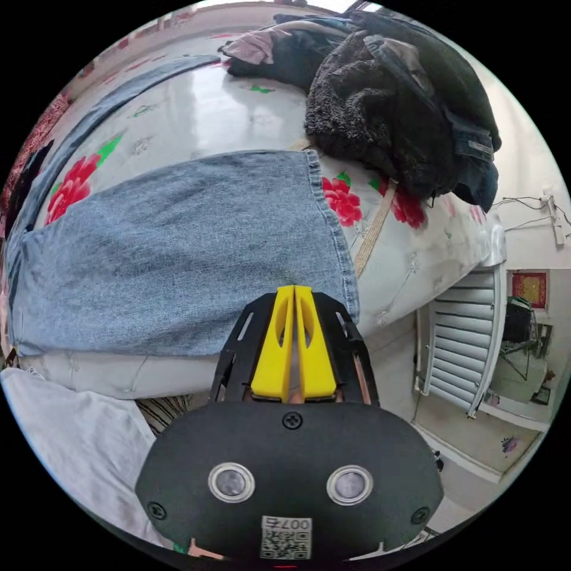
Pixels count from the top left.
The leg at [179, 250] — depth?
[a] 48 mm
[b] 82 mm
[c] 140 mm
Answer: c
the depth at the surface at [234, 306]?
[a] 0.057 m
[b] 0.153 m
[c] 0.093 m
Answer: b
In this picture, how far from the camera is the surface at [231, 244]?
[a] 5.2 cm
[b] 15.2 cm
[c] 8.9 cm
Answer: b
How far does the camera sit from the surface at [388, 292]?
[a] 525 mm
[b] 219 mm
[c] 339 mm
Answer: b
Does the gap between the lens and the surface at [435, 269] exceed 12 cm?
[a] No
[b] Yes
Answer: b
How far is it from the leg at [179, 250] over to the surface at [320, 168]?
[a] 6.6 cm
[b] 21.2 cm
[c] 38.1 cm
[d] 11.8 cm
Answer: b
